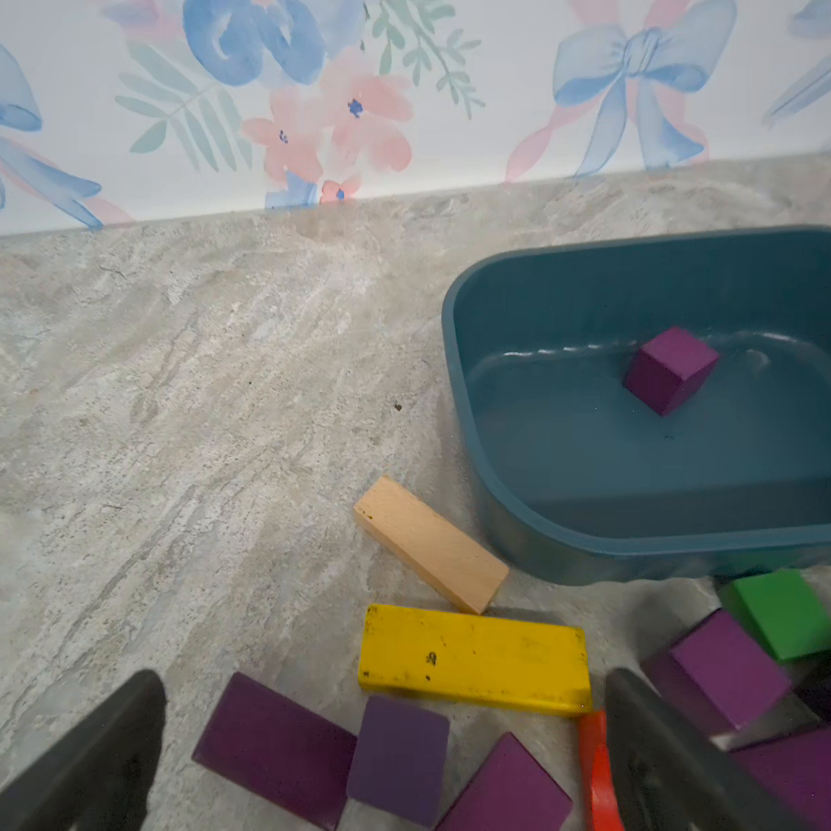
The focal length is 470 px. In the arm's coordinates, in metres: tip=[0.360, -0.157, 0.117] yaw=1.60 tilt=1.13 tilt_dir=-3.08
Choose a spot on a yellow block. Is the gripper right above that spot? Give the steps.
Yellow block: pixel (494, 662)
Where the gripper would land: (402, 734)
Offset right in the image ≈ 0.037 m
Offset up in the image ≈ 0.024 m
Image right, in the arm's axes = (cos(yaw), sin(yaw)) = (cos(1.60), sin(1.60)) = (-0.029, 1.000)
Image up, in the arm's axes = (-sin(yaw), cos(yaw)) = (-1.000, -0.029)
Move = offset right * image right + offset up * image up = 0.037 * (-0.029, 1.000) + 0.024 * (-1.000, -0.029) = (-0.025, 0.036) m
Goal = tip + move = (0.360, -0.157) + (-0.025, 0.036) = (0.335, -0.121) m
Length of the move = sqrt((-0.025)^2 + 0.036^2) = 0.044 m
Lined up (within 0.02 m)? 0.044 >= 0.02, so no
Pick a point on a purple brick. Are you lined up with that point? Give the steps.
Purple brick: pixel (711, 673)
Where the gripper would land: (402, 734)
Offset right in the image ≈ 0.111 m
Offset up in the image ≈ 0.016 m
Image right, in the arm's axes = (cos(yaw), sin(yaw)) = (cos(1.60), sin(1.60)) = (-0.029, 1.000)
Image up, in the arm's axes = (-sin(yaw), cos(yaw)) = (-1.000, -0.029)
Move = offset right * image right + offset up * image up = 0.111 * (-0.029, 1.000) + 0.016 * (-1.000, -0.029) = (-0.019, 0.111) m
Goal = tip + move = (0.360, -0.157) + (-0.019, 0.111) = (0.341, -0.046) m
Length of the move = sqrt((-0.019)^2 + 0.111^2) = 0.113 m
Lined up (within 0.02 m)? 0.113 >= 0.02, so no
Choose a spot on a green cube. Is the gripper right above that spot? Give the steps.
Green cube: pixel (776, 607)
Where the gripper would land: (402, 734)
Offset right in the image ≈ 0.151 m
Offset up in the image ≈ 0.041 m
Image right, in the arm's axes = (cos(yaw), sin(yaw)) = (cos(1.60), sin(1.60)) = (-0.029, 1.000)
Image up, in the arm's axes = (-sin(yaw), cos(yaw)) = (-1.000, -0.029)
Move = offset right * image right + offset up * image up = 0.151 * (-0.029, 1.000) + 0.041 * (-1.000, -0.029) = (-0.045, 0.150) m
Goal = tip + move = (0.360, -0.157) + (-0.045, 0.150) = (0.315, -0.007) m
Length of the move = sqrt((-0.045)^2 + 0.150^2) = 0.157 m
Lined up (within 0.02 m)? 0.157 >= 0.02, so no
